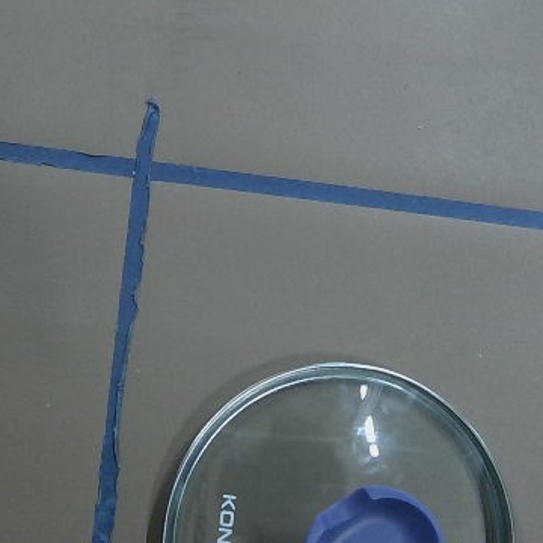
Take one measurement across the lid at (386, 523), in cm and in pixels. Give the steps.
Real size ≈ 17.2 cm
Edges: (165, 523), (510, 523)
Size in pixels = 510 - 165 = 345 px
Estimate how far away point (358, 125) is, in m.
0.375
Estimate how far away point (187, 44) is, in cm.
36.8
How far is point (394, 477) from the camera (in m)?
0.347
